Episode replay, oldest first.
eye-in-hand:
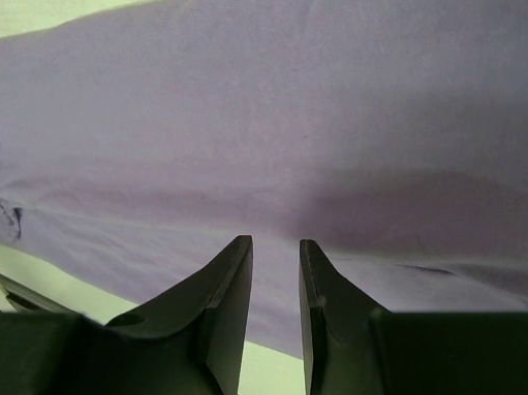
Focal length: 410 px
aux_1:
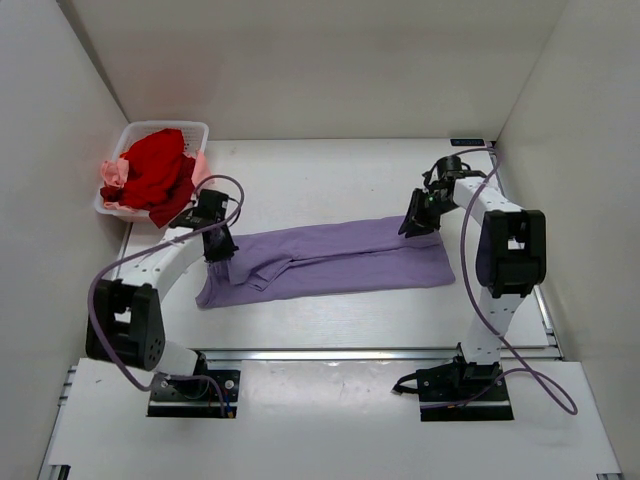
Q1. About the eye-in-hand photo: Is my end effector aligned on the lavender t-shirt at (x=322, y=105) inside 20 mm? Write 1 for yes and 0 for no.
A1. 0

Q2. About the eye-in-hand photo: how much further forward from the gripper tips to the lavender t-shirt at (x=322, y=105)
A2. Around 48 mm

